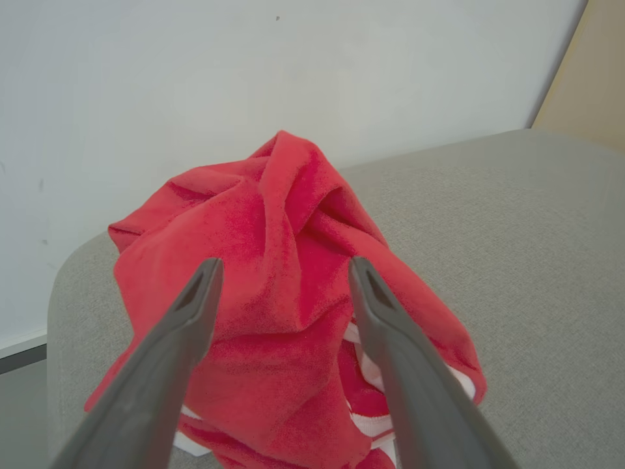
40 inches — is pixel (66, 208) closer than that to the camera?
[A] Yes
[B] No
[A] Yes
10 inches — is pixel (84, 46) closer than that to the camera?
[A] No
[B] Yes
[A] No
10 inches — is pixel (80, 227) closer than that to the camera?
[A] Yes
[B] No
[B] No
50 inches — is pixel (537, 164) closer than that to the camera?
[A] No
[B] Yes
[B] Yes
